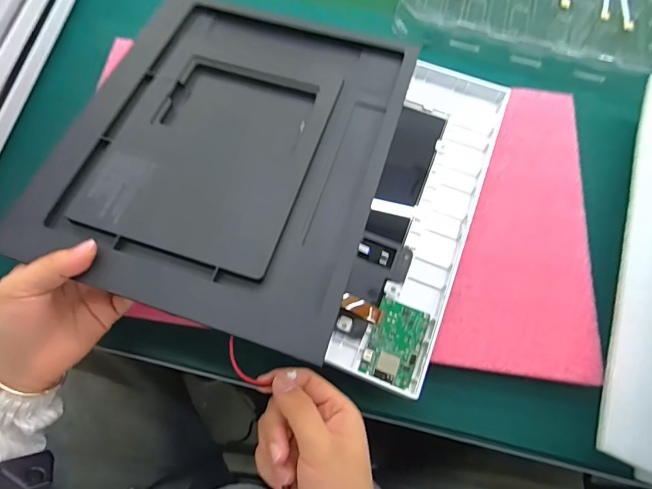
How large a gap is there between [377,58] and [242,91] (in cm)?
12.5

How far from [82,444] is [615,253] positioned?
22.00 inches

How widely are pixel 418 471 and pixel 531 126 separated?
0.47m

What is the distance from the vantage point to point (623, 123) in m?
0.45

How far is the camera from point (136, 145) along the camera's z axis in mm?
326

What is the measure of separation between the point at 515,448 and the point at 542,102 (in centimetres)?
33.3

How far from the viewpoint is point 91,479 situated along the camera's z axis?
443 millimetres

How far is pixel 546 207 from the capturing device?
0.41 metres

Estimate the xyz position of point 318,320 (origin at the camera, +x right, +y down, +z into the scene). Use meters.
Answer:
(-0.005, 0.049, 0.273)

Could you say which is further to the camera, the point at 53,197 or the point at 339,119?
the point at 339,119

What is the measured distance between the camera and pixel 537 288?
1.241 feet

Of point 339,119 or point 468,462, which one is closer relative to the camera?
point 339,119

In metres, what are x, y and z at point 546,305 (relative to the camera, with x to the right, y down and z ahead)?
(0.185, 0.052, 0.373)

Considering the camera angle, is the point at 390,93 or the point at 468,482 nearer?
the point at 390,93

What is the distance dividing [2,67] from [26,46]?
41 millimetres

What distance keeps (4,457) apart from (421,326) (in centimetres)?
30.9

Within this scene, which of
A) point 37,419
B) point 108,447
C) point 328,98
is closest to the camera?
point 37,419

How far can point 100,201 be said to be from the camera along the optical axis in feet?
0.97

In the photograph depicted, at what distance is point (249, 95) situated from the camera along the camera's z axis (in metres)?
0.36

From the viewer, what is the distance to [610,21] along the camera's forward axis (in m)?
0.53

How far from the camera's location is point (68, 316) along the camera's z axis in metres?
0.30

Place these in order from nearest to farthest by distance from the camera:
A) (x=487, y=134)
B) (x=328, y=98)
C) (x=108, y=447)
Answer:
(x=328, y=98) < (x=487, y=134) < (x=108, y=447)

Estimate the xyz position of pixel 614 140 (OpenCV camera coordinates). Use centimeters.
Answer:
(28.8, -10.5, 44.8)
